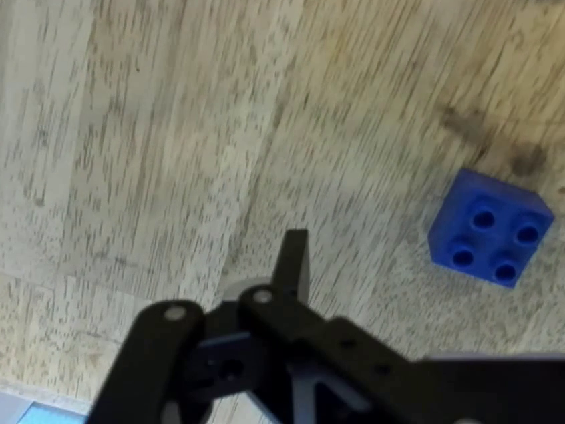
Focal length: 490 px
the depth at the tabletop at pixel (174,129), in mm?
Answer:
177 millimeters
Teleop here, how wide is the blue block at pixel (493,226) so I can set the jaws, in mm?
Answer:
36 millimeters
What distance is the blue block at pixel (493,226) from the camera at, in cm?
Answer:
16 centimeters
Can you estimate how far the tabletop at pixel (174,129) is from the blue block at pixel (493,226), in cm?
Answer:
12 centimeters
